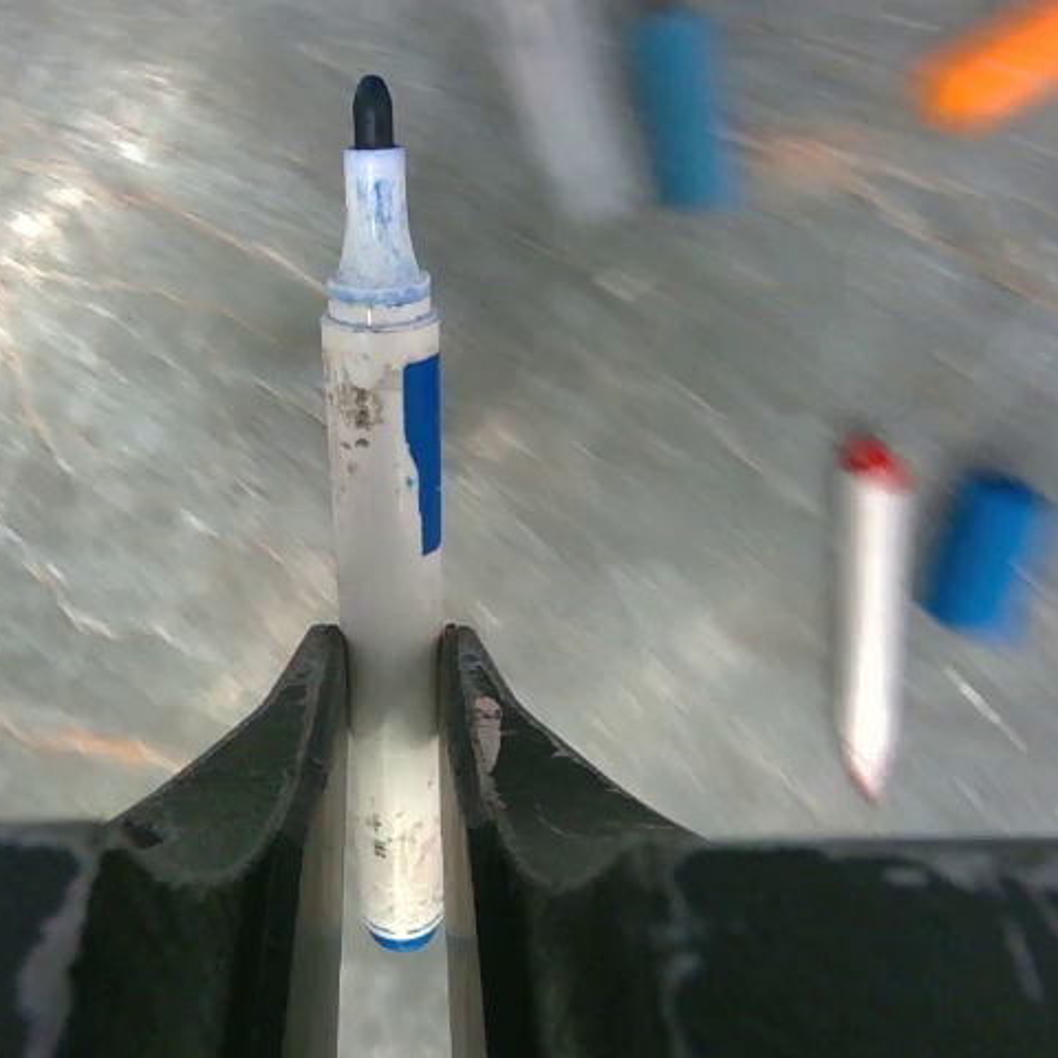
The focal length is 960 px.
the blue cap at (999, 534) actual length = 3.4 centimetres
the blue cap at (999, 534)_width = 2.1 centimetres
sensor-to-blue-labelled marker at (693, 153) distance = 15.7 centimetres
